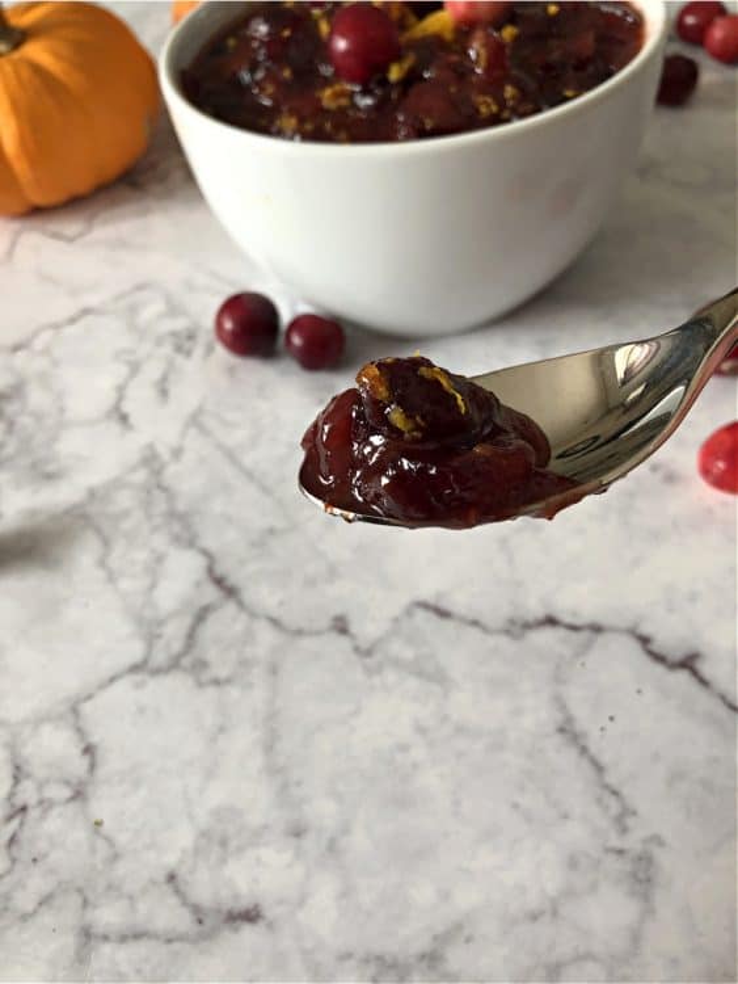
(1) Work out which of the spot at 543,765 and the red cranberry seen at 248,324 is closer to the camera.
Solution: The spot at 543,765
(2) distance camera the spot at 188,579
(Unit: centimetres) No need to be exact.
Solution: 34cm
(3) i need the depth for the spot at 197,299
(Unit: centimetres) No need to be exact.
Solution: 41cm
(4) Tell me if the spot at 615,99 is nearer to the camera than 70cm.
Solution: Yes
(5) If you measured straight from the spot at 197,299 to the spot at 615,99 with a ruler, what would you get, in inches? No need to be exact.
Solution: 5in
